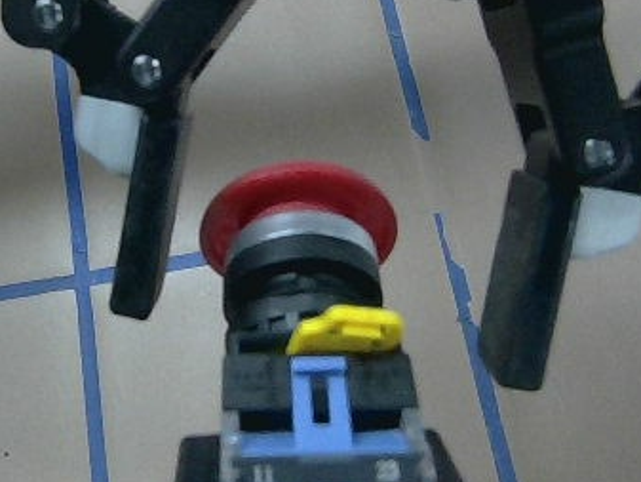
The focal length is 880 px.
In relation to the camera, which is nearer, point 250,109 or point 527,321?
point 527,321

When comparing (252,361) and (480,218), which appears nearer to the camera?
(252,361)

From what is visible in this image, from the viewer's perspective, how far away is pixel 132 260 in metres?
0.174

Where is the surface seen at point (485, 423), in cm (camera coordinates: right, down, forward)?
(9.7, 10.7, 54.3)

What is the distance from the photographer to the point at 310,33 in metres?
0.617

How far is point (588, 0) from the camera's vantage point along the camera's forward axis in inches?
6.04

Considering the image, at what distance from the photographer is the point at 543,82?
15.7 cm

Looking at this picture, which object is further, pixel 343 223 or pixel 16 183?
pixel 16 183

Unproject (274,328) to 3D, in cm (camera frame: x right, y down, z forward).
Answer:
(-0.8, 1.4, 14.7)

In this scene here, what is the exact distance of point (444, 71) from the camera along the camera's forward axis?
607 mm

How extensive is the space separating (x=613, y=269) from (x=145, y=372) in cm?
29.7

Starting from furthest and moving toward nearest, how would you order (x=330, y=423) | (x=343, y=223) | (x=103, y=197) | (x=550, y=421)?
1. (x=103, y=197)
2. (x=550, y=421)
3. (x=343, y=223)
4. (x=330, y=423)

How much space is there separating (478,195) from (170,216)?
0.431 m

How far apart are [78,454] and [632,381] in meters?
0.334

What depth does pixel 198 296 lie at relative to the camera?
566 millimetres

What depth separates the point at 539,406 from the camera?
546mm

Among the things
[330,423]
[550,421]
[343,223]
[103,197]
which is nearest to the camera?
[330,423]

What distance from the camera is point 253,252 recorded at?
0.157 m

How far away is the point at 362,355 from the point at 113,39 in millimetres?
70

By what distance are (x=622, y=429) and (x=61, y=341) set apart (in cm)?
34.3

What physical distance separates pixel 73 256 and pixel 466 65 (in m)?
0.295

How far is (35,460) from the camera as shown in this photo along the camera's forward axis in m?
0.538

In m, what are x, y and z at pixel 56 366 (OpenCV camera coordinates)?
(-0.167, 0.079, 0.554)
